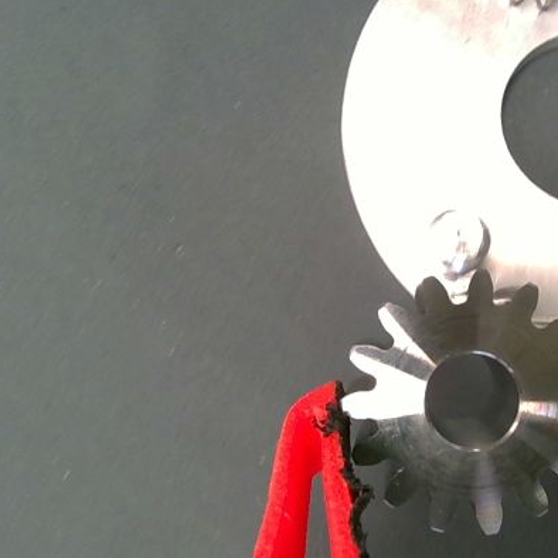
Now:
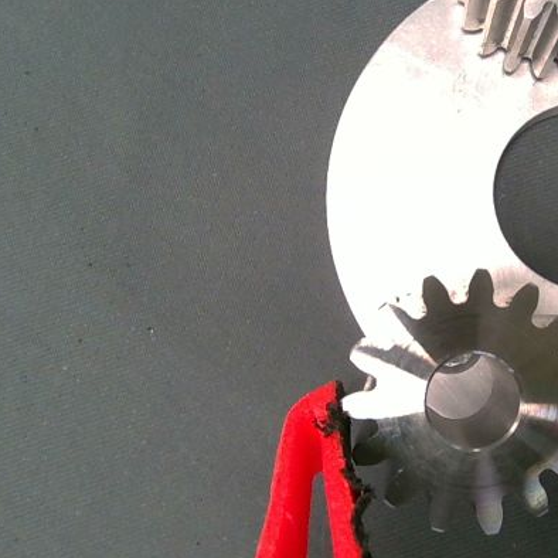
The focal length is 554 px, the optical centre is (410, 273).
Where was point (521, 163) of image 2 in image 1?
[528, 91]
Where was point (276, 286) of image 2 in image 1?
[297, 207]
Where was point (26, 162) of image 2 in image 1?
[62, 93]
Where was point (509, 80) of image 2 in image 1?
[516, 10]
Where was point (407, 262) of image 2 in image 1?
[419, 181]
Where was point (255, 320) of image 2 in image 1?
[277, 239]
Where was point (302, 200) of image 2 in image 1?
[320, 127]
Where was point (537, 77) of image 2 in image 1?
[542, 6]
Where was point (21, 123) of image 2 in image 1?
[57, 57]
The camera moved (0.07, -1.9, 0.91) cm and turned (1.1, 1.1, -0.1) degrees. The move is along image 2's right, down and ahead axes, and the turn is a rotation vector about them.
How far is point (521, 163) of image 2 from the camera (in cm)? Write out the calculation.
In image 1: (528, 91)
Lens distortion: small
With the camera's turn undone = (528, 91) rotated by (-1.1, -1.1, 0.1) degrees = (517, 104)
Disparity in y = 104 - 163 = -59 px
Pixels from centre = 104 - 273 = -169 px
Depth = (focal length * move down - pixels from centre * move ahead) / disparity = (554 * (-1.9) - (-169) * 0.91) / (-59) = (-1052.6 - (-153.79)) / (-59) = -898.81 / (-59) = 15.2 cm
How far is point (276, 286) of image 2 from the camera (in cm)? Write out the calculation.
In image 1: (297, 207)
Lens distortion: small
With the camera's turn undone = (297, 207) rotated by (-1.1, -1.1, 0.1) degrees = (286, 217)
Disparity in y = 217 - 286 = -69 px
Pixels from centre = 217 - 273 = -56 px
Depth = (focal length * move down - pixels from centre * move ahead) / disparity = (554 * (-1.9) - (-56) * 0.91) / (-69) = (-1052.6 - (-50.96)) / (-69) = -1001.64 / (-69) = 14.5 cm
